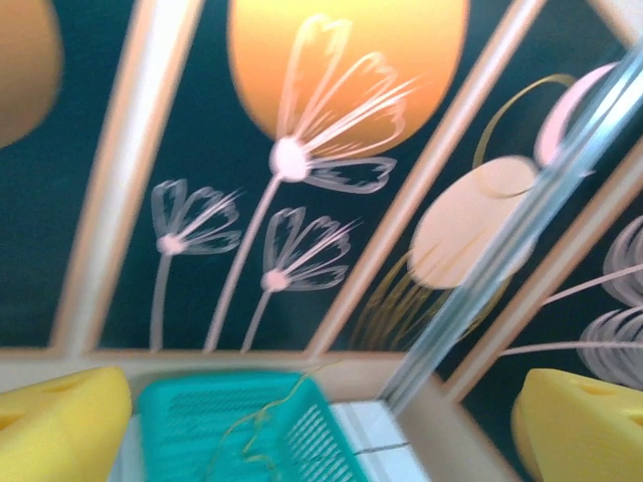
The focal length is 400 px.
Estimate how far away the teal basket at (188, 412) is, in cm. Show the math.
Actual size ≈ 26.2 cm
Edge pixels: (141, 426), (339, 426)
Size in pixels = 339 - 141 = 198 px
Distance from the camera = focal length × actual size / size in pixels = 400 × 26.2 / 198 = 52.9 cm
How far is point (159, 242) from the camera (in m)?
0.429
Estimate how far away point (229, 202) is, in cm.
43.6
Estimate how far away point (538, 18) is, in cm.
46.7
